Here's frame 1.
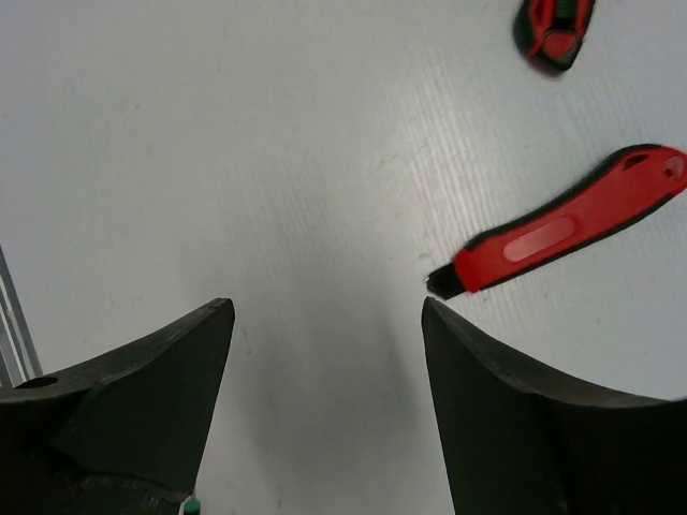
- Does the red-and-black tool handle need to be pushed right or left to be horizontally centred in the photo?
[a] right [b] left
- b
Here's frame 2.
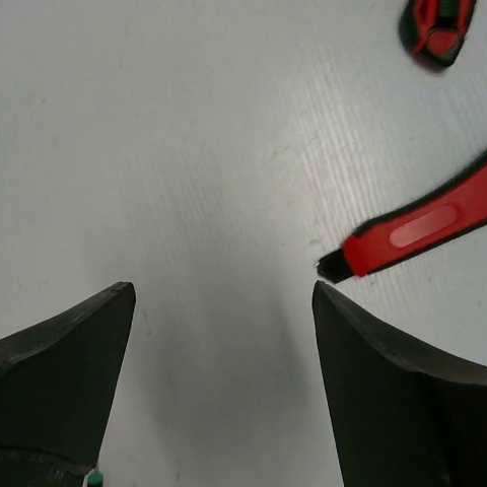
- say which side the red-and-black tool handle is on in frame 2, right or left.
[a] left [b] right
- b
